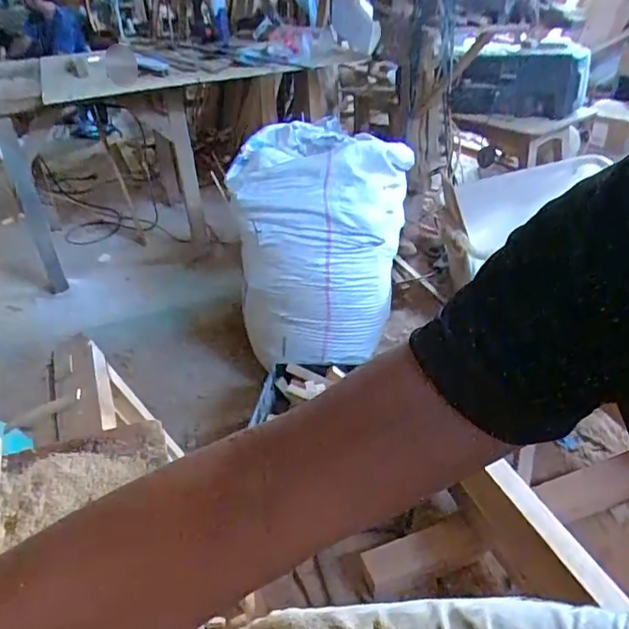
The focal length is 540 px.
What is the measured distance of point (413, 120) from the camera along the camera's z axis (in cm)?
186.2

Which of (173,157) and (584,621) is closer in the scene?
(584,621)

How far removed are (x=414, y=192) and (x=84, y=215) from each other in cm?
144.2

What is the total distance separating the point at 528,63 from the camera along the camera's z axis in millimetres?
2033

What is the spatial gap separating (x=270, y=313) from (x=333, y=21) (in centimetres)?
110.8

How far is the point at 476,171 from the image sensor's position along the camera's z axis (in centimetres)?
269.5

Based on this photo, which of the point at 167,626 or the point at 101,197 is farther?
the point at 101,197

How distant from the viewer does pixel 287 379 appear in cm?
142.2

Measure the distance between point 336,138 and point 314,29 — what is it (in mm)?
534

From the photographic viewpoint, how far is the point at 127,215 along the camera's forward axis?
2.451 metres

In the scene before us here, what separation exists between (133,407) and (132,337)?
842 millimetres

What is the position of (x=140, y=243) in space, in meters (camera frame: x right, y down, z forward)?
(-0.711, -0.290, 2.223)

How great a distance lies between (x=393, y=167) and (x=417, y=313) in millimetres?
638

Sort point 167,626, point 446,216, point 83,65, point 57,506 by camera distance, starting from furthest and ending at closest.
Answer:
point 83,65 → point 446,216 → point 57,506 → point 167,626

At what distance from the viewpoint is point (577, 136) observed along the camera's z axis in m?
2.356

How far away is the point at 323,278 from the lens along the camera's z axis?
4.606 feet

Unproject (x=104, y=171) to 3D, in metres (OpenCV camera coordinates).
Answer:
(-0.995, -0.676, 2.569)

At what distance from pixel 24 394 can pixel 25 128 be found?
0.900 metres

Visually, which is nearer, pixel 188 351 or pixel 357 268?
pixel 357 268

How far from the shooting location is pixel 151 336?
70.26 inches

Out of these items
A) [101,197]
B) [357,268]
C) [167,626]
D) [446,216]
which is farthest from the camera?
[101,197]

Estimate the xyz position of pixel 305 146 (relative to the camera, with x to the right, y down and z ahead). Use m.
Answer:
(-0.024, -0.450, 1.453)

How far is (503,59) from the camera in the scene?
186.9cm
